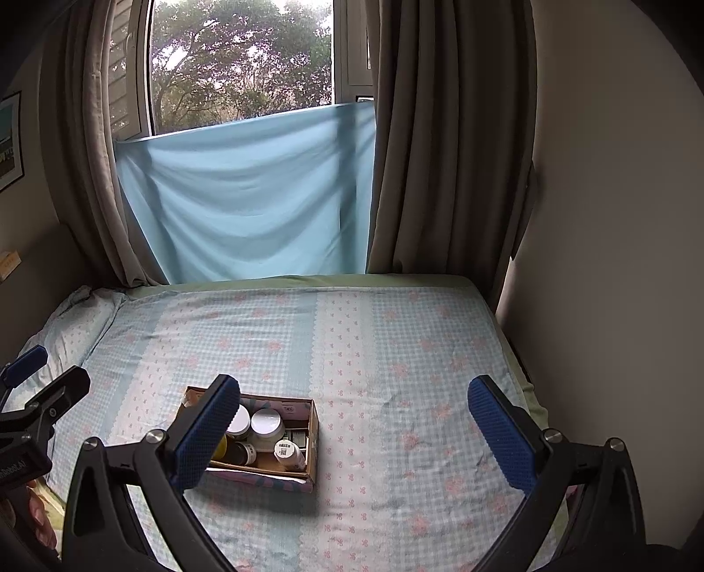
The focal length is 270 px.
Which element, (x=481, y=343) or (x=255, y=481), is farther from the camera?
(x=481, y=343)

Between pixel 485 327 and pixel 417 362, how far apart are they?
262 millimetres

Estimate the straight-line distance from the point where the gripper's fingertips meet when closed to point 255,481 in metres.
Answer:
0.477

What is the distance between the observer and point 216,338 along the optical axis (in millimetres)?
767

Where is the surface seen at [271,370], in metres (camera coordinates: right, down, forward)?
(-0.209, 0.202, 0.674)

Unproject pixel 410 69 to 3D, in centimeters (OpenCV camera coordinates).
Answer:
(17.9, -66.7, 57.8)

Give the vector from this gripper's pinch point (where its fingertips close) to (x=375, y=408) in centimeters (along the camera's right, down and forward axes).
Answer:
(5.7, 22.7, 45.1)

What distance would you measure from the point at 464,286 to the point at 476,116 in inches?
23.70

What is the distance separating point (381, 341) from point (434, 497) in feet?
1.447

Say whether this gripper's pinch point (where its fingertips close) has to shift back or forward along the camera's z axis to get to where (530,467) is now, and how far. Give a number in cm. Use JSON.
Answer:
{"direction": "back", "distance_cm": 7.0}

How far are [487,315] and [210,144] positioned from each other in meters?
1.221

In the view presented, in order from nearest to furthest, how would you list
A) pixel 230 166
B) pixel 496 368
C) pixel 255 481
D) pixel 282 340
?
pixel 255 481 < pixel 496 368 < pixel 282 340 < pixel 230 166

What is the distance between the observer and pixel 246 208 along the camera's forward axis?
3.415 ft

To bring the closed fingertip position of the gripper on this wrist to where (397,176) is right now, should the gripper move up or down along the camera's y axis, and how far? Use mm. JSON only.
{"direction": "up", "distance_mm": 417}

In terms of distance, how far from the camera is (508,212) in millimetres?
811

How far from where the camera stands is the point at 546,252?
72.6cm

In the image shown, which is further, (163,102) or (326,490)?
(163,102)

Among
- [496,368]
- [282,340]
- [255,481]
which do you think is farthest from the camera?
[282,340]

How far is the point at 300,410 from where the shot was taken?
1.757 ft

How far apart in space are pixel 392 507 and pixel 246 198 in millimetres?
1147

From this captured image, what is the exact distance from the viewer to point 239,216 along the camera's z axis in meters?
1.055

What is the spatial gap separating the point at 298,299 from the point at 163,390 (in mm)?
539

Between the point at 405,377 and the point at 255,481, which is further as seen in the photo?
the point at 405,377

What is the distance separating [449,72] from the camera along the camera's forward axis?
56.3 cm

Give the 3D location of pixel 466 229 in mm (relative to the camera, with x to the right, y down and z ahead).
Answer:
(426, -237, 907)

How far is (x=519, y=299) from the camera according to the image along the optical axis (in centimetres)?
91.4

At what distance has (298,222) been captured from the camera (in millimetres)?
1090
